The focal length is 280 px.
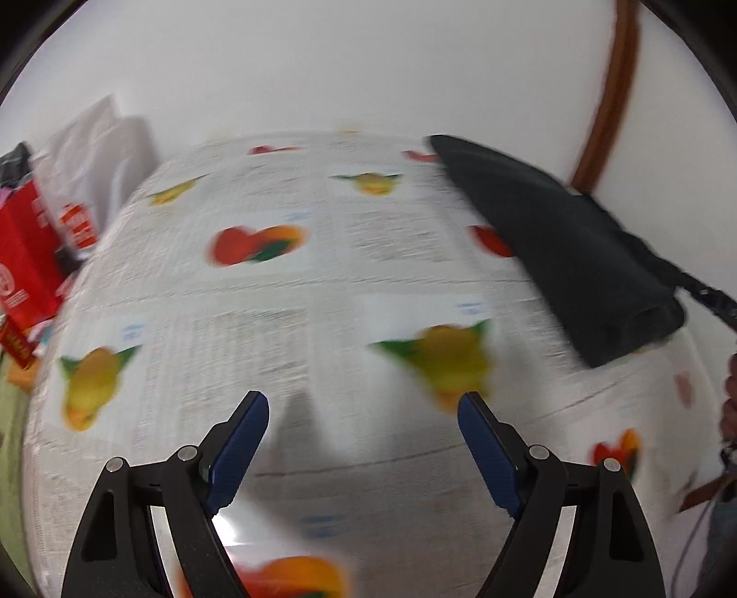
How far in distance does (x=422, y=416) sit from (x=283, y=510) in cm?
9.1

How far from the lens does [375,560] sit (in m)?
0.10

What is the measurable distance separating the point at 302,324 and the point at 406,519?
0.13 meters

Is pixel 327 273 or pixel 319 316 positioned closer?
pixel 319 316

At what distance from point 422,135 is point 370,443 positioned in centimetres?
56.3

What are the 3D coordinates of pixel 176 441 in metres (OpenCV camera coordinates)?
(-0.105, 0.070, 0.122)

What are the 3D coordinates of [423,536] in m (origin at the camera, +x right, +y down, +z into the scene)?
(0.030, 0.110, 0.109)

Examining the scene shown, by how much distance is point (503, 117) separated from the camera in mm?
451

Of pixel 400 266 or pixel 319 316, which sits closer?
pixel 319 316

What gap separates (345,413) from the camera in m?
0.15

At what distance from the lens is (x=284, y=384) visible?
0.15 meters

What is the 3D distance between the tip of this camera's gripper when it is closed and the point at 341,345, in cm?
5.0

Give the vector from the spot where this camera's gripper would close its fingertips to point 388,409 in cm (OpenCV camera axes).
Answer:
(1.4, 1.7, 2.2)

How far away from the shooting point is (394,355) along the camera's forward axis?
0.576 ft

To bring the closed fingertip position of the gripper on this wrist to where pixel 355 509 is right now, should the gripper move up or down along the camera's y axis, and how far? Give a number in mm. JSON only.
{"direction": "down", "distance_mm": 60}

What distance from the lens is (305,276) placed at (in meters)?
0.21

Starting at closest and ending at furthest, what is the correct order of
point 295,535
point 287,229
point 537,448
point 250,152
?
point 537,448
point 295,535
point 287,229
point 250,152

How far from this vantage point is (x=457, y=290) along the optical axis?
0.721 feet

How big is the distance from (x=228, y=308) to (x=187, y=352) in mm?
43

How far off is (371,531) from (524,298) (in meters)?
0.22

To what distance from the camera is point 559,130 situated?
1.530 ft

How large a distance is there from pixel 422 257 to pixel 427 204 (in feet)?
0.34

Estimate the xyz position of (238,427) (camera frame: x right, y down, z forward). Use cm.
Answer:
(-4.3, 3.7, 8.4)

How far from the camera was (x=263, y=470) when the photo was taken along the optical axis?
123 millimetres

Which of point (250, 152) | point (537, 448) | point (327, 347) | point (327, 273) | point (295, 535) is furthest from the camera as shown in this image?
point (250, 152)

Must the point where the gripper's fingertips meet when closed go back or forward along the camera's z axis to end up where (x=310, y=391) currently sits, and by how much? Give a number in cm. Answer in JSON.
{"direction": "forward", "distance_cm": 2.4}

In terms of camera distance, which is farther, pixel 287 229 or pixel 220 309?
pixel 287 229
